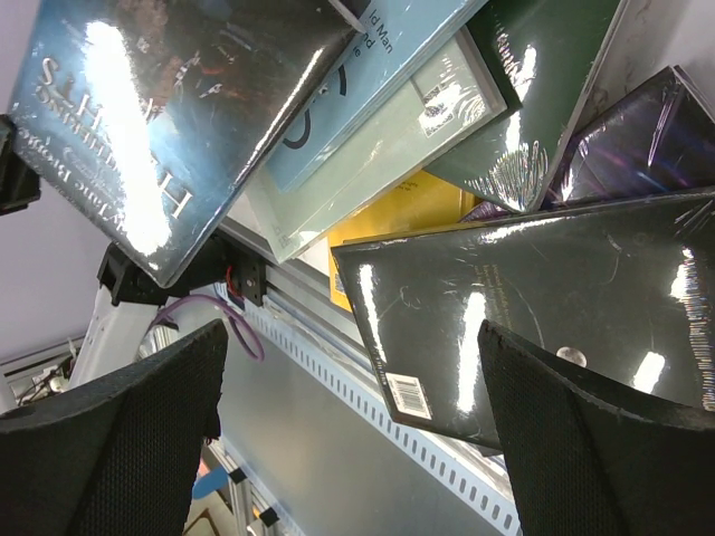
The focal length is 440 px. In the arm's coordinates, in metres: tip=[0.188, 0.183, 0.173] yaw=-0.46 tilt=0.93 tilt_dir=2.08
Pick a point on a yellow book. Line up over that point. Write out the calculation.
Yellow book: pixel (426, 201)
Spot straight below the gripper: (511, 255)
Offset right in the image ≈ -0.085 m
Offset up in the image ≈ 0.005 m
Image right, in the arm's axes = (cos(yaw), sin(yaw)) = (cos(-0.46), sin(-0.46)) = (0.896, -0.444)
Image up, in the arm's axes = (-sin(yaw), cos(yaw)) = (0.444, 0.896)
Move = offset right * image right + offset up * image up = -0.085 * (0.896, -0.444) + 0.005 * (0.444, 0.896) = (-0.074, 0.042) m
New position = tip + move = (0.188, 0.183) + (-0.074, 0.042) = (0.114, 0.225) m
Distance to move = sqrt((-0.074)^2 + 0.042^2) = 0.085 m
Already lined up (within 0.02 m)? 0.085 >= 0.02, so no
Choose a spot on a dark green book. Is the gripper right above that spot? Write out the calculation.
Dark green book: pixel (542, 47)
Spot straight below the gripper: (511, 255)
Offset right in the image ≈ -0.005 m (measured parallel to the ground, though from here the point appears right of the landing spot)
Offset up in the image ≈ 0.093 m
Image right, in the arm's axes = (cos(yaw), sin(yaw)) = (cos(-0.46), sin(-0.46)) = (0.896, -0.444)
Image up, in the arm's axes = (-sin(yaw), cos(yaw)) = (0.444, 0.896)
Move = offset right * image right + offset up * image up = -0.005 * (0.896, -0.444) + 0.093 * (0.444, 0.896) = (0.037, 0.086) m
New position = tip + move = (0.188, 0.183) + (0.037, 0.086) = (0.225, 0.269) m
Distance to move = sqrt(0.037^2 + 0.086^2) = 0.094 m
Lined up (within 0.02 m)? 0.094 >= 0.02, so no
